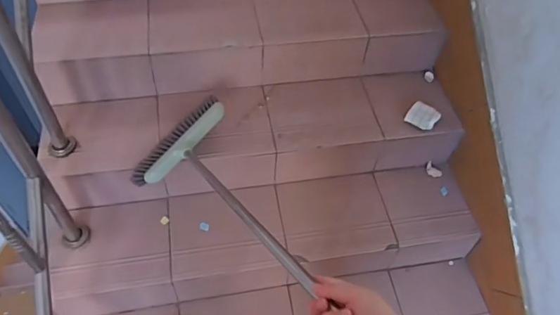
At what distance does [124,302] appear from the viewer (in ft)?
3.87

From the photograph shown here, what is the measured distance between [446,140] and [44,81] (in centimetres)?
110.0

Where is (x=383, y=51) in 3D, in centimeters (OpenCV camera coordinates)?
(29.1, -29.9, 125.9)

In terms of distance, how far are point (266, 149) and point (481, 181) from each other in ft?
1.90

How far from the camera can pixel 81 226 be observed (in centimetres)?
114.6

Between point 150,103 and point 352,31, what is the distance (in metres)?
0.60

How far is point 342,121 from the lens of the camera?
1.25 m

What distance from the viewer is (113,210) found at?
1.17 m

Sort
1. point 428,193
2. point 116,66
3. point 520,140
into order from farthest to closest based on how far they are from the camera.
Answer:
point 428,193
point 116,66
point 520,140

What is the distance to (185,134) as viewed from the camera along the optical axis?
1.08 metres

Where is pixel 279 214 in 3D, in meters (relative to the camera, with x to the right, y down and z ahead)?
(-0.001, 0.155, 1.220)

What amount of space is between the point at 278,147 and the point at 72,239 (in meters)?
0.58

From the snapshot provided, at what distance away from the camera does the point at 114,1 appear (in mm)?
1250

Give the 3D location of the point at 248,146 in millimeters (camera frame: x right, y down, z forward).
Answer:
(-84, -29, 1201)

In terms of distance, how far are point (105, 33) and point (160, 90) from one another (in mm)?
201

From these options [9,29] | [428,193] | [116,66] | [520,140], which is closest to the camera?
[9,29]

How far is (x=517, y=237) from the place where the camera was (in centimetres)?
109.3

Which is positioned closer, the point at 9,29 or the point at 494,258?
the point at 9,29

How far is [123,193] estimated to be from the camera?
3.818ft

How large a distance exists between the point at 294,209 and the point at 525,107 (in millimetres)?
620

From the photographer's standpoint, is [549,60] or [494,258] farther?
[494,258]

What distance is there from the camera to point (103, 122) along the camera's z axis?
3.904 feet
